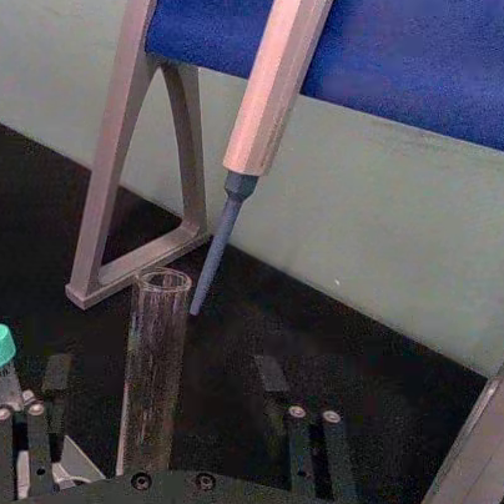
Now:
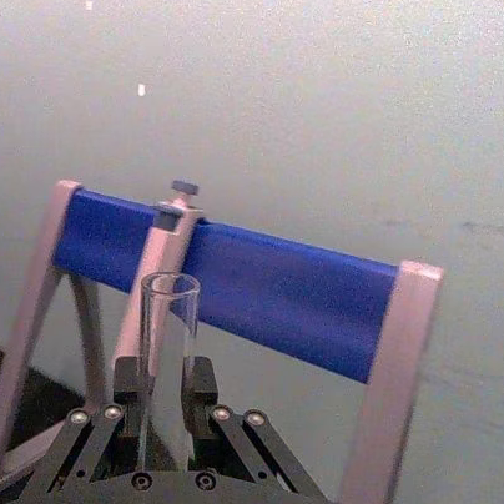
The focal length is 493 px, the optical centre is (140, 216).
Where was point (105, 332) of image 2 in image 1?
[203, 146]
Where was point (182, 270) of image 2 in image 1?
[320, 38]
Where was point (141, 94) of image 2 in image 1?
out of view
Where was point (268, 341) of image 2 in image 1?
[445, 127]
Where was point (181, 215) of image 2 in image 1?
out of view
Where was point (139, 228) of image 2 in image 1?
out of view
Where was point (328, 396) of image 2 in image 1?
[487, 216]
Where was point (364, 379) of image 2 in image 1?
out of view
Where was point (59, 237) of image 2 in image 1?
[151, 15]
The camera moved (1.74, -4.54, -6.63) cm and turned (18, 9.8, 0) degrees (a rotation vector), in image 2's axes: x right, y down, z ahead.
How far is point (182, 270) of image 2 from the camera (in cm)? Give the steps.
In image 1: (320, 38)
Lens distortion: small
Without the rotation = (320, 38) rotated by (-18, -9.8, 0) degrees = (221, 204)
Disparity in y = 204 − 270 = -66 px
Pixels from centre = 204 − 216 = -12 px
Depth = (focal length × move down − pixels from centre × move ahead) / disparity = (493 × (-4.54) − (-12) × (-6.63)) / (-66) = (-2238.22 − 79.56) / (-66) = -2317.78 / (-66) = 35.1 cm
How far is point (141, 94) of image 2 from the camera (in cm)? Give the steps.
In image 1: out of view, so can't triangulate
Depth ≈ 49.8 cm
